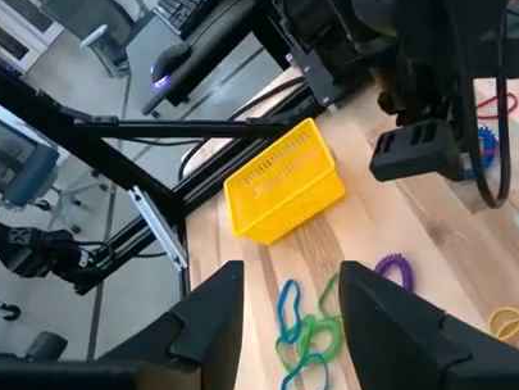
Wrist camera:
<question>Measure the width of the yellow basket located at (265, 180) from the image. Measure in metres.</question>
<answer>0.159 metres.</answer>
